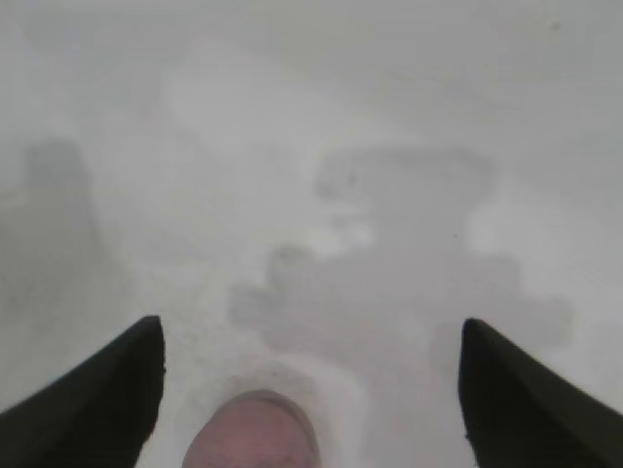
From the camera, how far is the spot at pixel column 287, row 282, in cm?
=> Around 25.6 cm.
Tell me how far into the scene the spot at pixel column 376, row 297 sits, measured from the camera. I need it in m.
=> Around 0.249 m.
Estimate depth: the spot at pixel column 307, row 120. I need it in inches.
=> Somewhere near 10.1 in.
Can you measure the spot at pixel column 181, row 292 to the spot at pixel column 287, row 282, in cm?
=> Approximately 5.7 cm.
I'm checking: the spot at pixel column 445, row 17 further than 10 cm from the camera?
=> Yes
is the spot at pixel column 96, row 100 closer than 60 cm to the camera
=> Yes
